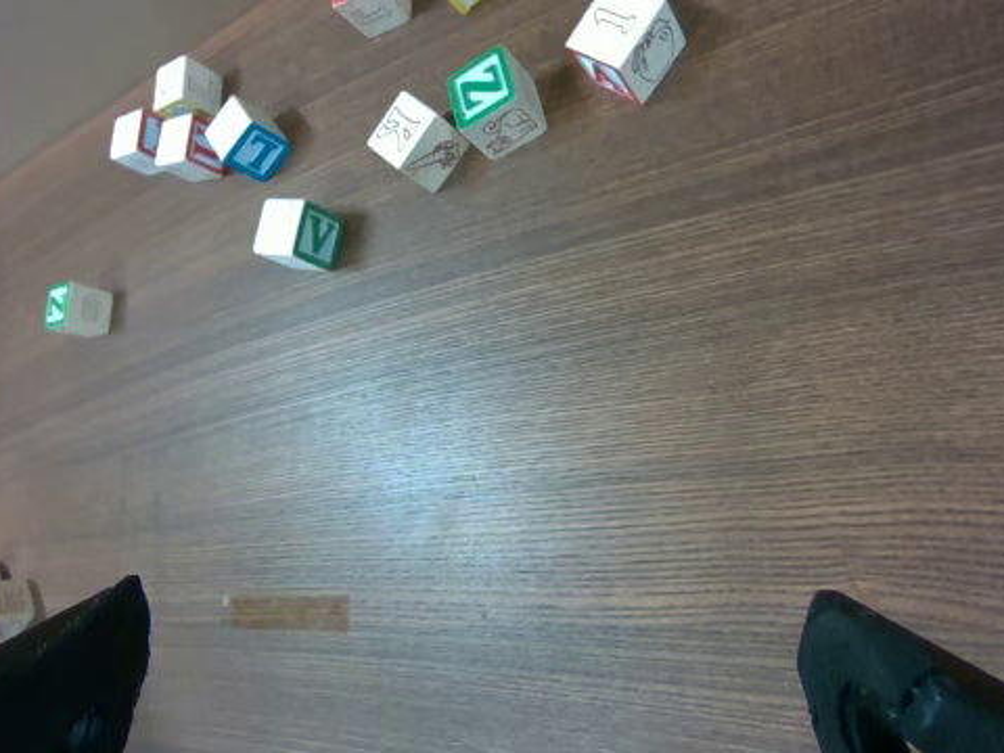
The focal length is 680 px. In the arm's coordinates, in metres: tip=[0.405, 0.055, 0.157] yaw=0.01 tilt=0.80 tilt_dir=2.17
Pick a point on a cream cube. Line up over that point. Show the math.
Cream cube: pixel (419, 143)
Where the gripper would land: (715, 564)
Gap right in the picture ≈ -0.111 m
Gap up in the picture ≈ 0.179 m
Picture right, in the arm's axes = (cos(yaw), sin(yaw)) = (cos(0.01), sin(0.01)) = (1.000, 0.010)
Picture up, in the arm's axes = (-sin(yaw), cos(yaw)) = (-0.010, 1.000)
Move = gap right * picture right + gap up * picture up = -0.111 * (1.000, 0.010) + 0.179 * (-0.010, 1.000) = (-0.113, 0.178) m
New position = tip + move = (0.405, 0.055) + (-0.113, 0.178) = (0.292, 0.233) m
Length of the move = sqrt((-0.113)^2 + 0.178^2) = 0.211 m
Lined up before the move (within 0.02 m)? 0.211 >= 0.02, so no
